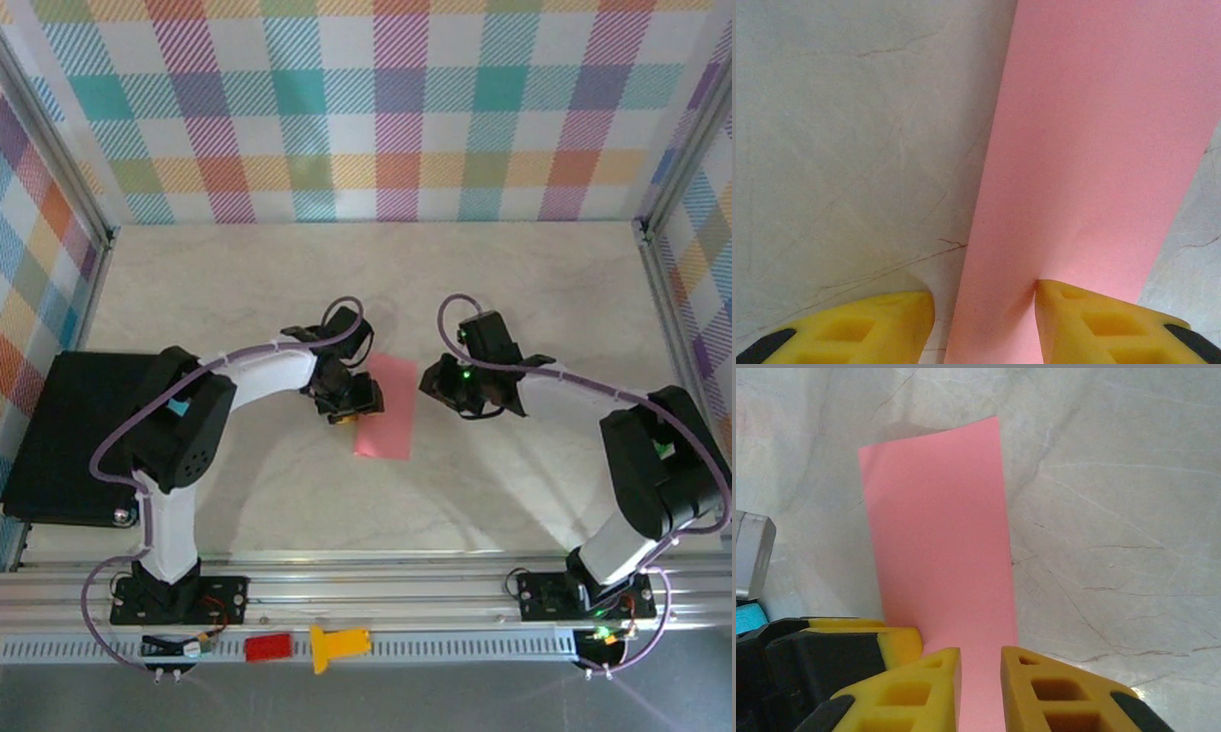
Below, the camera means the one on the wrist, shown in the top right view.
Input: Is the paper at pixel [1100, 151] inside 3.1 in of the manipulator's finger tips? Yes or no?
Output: yes
